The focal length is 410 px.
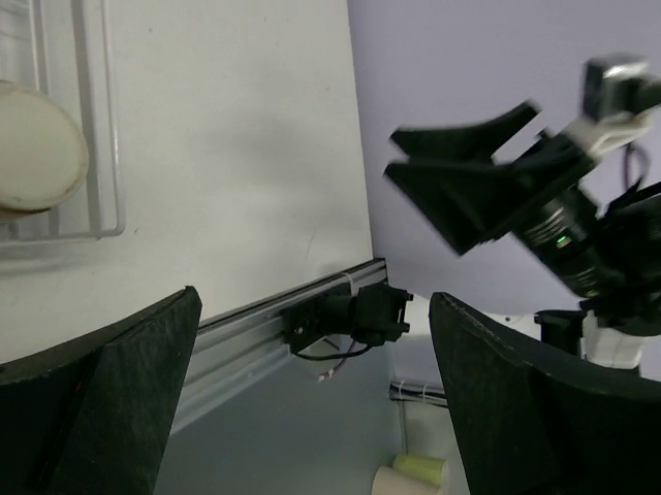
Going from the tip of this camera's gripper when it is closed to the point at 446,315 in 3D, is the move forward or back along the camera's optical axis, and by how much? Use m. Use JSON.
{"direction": "back", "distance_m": 0.022}

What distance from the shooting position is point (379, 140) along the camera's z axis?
0.877 meters

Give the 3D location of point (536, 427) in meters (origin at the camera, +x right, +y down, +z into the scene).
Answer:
(0.037, 0.032, 0.071)

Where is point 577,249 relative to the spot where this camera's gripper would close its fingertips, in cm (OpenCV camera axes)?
(19.4, -1.9, 15.3)

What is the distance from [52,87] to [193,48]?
182 mm

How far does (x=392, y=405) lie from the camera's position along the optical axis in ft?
3.044

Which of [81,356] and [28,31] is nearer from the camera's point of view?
[81,356]

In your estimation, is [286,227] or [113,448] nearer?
[113,448]

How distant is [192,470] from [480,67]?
802 millimetres

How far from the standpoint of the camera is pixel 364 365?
31.88 inches

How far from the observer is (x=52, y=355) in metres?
0.088

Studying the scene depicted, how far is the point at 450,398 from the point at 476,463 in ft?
0.075

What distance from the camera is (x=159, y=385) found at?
0.382 ft

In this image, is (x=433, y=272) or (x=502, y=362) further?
(x=433, y=272)

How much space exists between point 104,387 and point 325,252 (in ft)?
2.037

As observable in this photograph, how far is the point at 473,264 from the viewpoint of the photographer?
821 mm

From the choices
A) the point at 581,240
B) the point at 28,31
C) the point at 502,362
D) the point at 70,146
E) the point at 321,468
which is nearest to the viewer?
the point at 502,362

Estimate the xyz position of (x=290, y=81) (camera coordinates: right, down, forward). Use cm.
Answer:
(-6.0, -26.5, 63.5)

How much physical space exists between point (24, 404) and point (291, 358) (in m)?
0.554

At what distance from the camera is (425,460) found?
0.886 meters

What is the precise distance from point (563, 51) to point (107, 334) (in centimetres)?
83.7

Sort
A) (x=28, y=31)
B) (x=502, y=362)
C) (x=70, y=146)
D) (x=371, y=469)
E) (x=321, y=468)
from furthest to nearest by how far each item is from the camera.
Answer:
(x=371, y=469), (x=321, y=468), (x=28, y=31), (x=70, y=146), (x=502, y=362)

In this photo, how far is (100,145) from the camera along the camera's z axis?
0.371m

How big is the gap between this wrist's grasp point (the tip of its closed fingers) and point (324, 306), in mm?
501

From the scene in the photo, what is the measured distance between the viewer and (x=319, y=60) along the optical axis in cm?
71.7

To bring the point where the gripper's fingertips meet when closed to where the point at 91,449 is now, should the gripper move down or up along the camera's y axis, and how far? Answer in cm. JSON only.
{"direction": "down", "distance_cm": 2.4}

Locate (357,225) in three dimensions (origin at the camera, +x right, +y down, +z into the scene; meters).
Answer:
(0.058, -0.050, 0.821)
